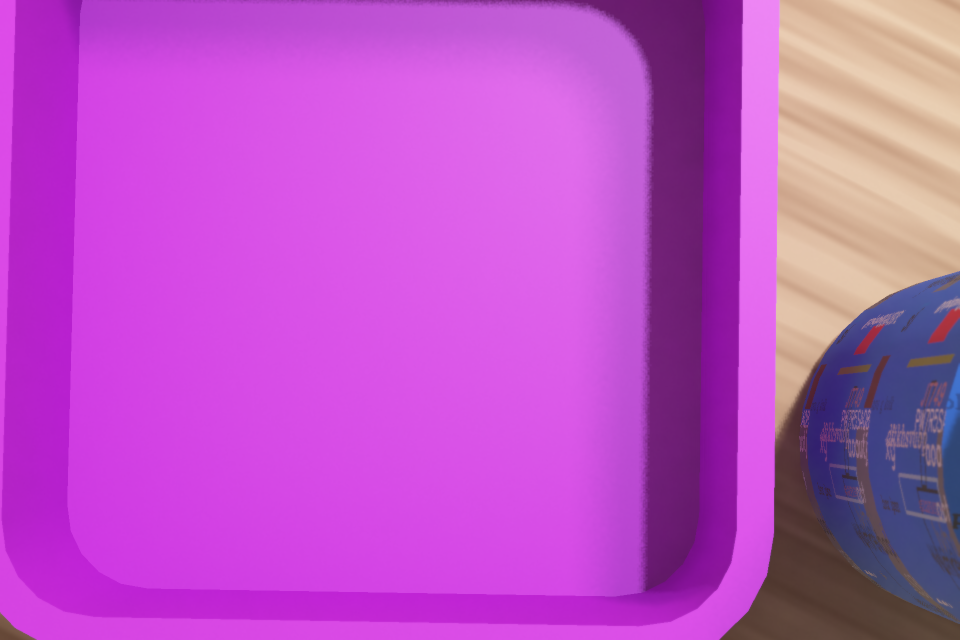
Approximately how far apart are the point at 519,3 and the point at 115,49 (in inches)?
3.27

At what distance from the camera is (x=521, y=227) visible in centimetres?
42.5

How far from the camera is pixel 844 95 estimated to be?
1.411 ft

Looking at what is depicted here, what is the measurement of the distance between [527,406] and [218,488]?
65 mm

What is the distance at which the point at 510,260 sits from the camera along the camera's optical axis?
16.73 inches

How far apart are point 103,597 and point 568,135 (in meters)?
0.131

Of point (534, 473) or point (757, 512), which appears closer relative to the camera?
point (757, 512)

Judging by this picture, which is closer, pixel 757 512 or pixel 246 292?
pixel 757 512

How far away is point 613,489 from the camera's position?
0.423m

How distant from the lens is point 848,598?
0.425 meters

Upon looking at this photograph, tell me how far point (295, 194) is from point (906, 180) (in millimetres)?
125

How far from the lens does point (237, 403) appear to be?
42.3cm

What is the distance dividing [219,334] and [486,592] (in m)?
0.075

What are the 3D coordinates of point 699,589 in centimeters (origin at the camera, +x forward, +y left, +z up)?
(37.8, -4.0, -4.9)

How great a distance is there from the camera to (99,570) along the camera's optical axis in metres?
0.422

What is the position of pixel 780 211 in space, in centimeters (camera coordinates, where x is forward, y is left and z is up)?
(42.9, -6.2, 2.2)

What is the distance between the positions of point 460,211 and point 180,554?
9.0 cm

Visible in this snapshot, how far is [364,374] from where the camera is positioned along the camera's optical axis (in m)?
0.424

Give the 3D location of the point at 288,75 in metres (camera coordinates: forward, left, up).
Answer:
(0.426, 0.039, 0.050)

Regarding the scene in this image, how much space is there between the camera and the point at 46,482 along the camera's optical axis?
401 mm

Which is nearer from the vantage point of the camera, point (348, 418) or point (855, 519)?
point (855, 519)
